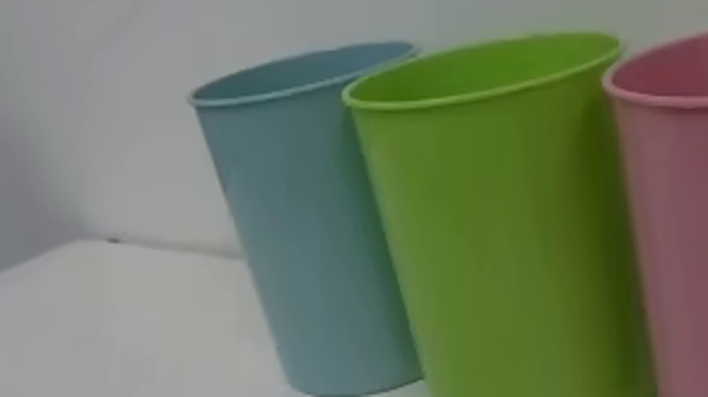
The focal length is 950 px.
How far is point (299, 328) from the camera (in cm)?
66.8
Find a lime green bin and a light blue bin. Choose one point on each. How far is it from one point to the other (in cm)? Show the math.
Lime green bin: pixel (502, 203), depth ≈ 49.2 cm
Light blue bin: pixel (297, 188), depth ≈ 61.0 cm
Gap across the image ≈ 13.3 cm
Depth gap = 61.0 - 49.2 = 11.8 cm
Distance = sqrt(gap across the image^2 + depth gap^2) = sqrt(13.3^2 + 11.8^2) = 17.8 cm
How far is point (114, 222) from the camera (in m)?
1.092
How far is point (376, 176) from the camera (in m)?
0.532
